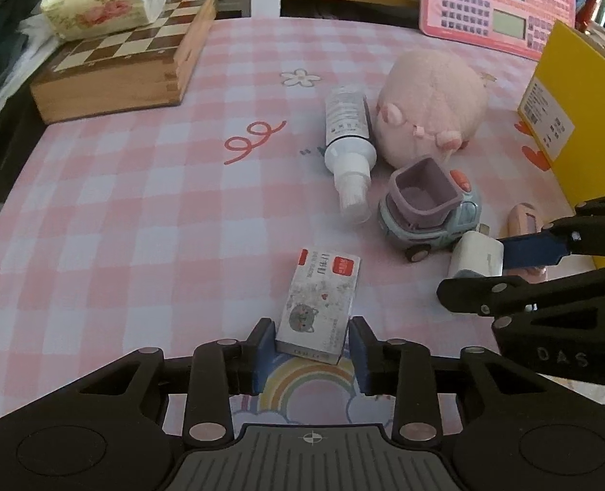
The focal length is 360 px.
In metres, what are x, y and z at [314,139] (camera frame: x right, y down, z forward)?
(0.009, -0.079, 0.262)

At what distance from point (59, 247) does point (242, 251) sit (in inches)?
4.82

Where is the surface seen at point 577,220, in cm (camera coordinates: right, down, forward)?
(13.8, -1.2, 14.2)

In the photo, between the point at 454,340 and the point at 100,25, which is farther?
the point at 100,25

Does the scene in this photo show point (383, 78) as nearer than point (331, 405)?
No

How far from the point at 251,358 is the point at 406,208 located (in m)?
0.12

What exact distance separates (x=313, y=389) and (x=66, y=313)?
14.1cm

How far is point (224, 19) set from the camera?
41.7 cm

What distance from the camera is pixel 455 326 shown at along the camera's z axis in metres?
0.18

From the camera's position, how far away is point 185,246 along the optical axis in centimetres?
20.0

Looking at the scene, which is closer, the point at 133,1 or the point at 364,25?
the point at 133,1

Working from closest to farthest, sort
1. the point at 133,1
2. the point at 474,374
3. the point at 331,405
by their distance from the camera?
the point at 474,374, the point at 331,405, the point at 133,1

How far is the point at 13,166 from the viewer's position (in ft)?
0.77

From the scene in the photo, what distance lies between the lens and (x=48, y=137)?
0.26 m

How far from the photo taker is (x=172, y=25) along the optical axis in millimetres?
288

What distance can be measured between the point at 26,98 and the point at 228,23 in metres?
0.28

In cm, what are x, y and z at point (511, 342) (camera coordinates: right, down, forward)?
(7.2, 3.4, 10.6)

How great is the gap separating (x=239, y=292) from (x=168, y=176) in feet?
0.34

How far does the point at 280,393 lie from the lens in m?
0.16

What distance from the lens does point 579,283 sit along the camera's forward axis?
0.332 ft

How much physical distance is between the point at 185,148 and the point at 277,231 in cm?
10.4

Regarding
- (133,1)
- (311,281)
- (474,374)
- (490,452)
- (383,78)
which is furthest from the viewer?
(383,78)

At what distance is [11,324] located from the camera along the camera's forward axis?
0.16 meters
